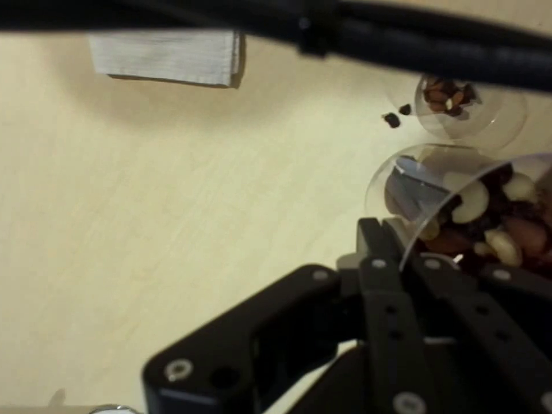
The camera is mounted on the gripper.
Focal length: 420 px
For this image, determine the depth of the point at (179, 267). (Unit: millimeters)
about 645 mm
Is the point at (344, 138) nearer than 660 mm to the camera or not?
yes
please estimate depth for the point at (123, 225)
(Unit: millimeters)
about 638 mm
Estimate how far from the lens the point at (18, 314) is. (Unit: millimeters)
about 743 mm
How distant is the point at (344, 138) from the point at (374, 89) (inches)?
about 2.7 in
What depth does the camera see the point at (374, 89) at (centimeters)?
about 49.3 cm
